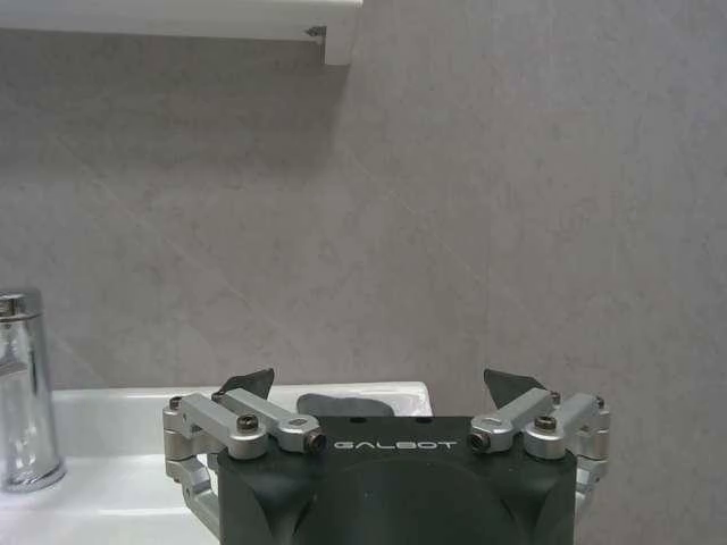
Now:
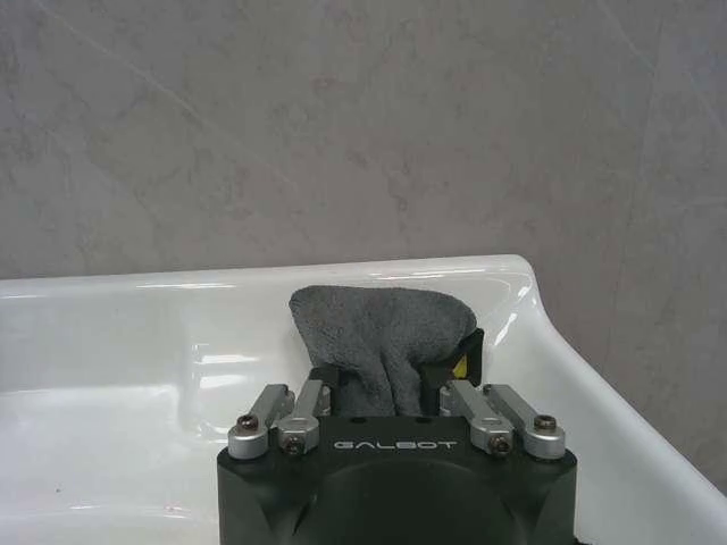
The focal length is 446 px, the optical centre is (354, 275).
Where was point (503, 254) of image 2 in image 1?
[414, 381]
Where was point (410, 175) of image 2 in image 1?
[361, 336]
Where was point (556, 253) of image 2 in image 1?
[446, 381]
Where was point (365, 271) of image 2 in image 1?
[335, 389]
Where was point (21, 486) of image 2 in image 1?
[145, 500]
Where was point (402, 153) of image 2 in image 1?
[357, 325]
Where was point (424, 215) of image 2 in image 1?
[369, 358]
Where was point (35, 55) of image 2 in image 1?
[176, 274]
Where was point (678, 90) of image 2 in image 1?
[501, 295]
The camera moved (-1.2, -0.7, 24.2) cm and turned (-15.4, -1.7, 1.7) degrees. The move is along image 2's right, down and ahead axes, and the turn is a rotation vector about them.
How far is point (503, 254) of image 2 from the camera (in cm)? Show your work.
In image 1: (414, 381)
Lens distortion: small
With the camera's turn undone = (414, 381) rotated by (15.4, 1.7, -1.7) degrees = (427, 257)
Shift in x = 427 - 503 = -76 px
Pixels from centre = 427 - 354 = 73 px
Depth = (focal length · move right - pixels from centre · move ahead) / shift = (446 · (-1.2) - 73 · 24.2) / (-76) = (-535.2 - 1766.6) / (-76) = -2301.8 / (-76) = 30.3 cm
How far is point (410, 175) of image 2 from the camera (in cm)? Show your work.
In image 1: (361, 336)
Lens distortion: small
With the camera's turn undone = (361, 336) rotated by (15.4, 1.7, -1.7) degrees = (374, 215)
Shift in y = 215 - 175 = 40 px
Pixels from centre = 215 - 275 = -60 px
Depth = (focal length · move down - pixels from centre · move ahead) / shift = (446 · (-0.7) - (-60) · 24.2) / 40 = (-312.2 - (-1452)) / 40 = 1139.8 / 40 = 28.5 cm
